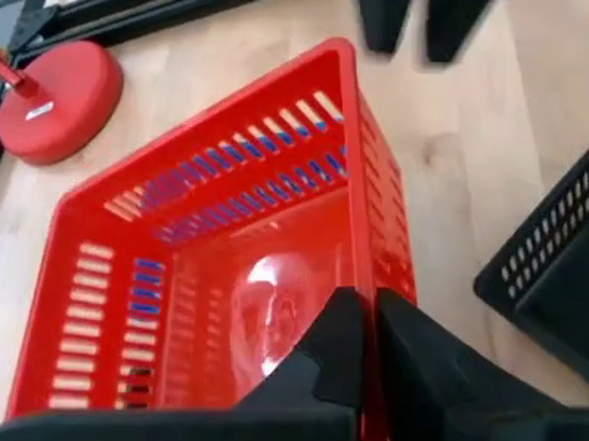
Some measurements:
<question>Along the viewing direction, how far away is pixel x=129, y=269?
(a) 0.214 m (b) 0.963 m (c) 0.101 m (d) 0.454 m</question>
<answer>a</answer>
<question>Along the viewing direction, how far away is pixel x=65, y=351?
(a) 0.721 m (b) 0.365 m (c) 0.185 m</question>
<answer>c</answer>
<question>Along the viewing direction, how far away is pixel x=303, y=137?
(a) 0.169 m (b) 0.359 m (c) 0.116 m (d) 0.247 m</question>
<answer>a</answer>
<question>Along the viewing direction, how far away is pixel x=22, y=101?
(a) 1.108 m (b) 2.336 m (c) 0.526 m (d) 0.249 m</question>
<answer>c</answer>
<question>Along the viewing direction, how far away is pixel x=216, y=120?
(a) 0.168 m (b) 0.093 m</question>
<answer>a</answer>
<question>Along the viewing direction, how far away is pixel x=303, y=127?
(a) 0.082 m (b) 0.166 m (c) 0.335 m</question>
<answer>b</answer>
